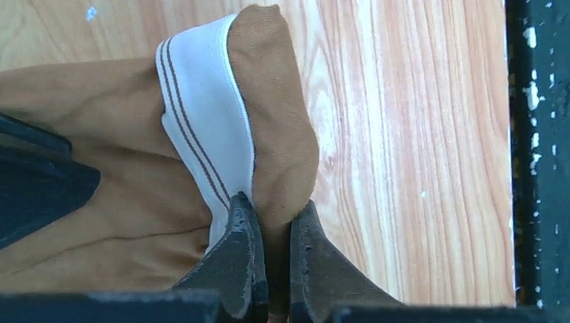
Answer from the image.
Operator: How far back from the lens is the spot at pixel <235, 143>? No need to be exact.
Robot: About 13 centimetres from the camera.
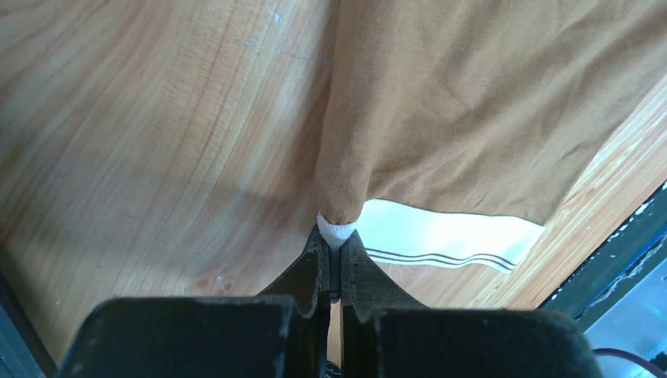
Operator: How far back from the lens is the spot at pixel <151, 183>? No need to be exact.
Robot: About 11 centimetres from the camera.
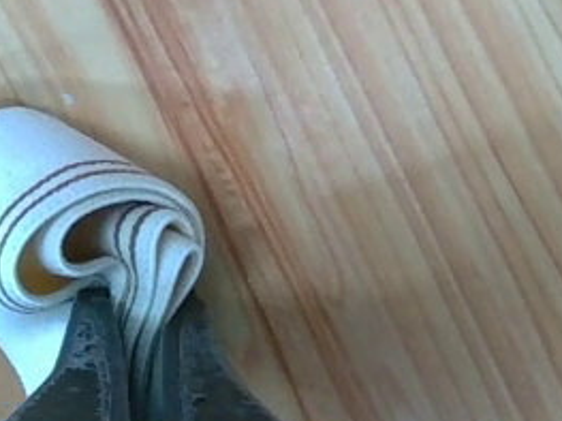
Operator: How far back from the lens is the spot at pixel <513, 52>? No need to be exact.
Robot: About 11 centimetres from the camera.
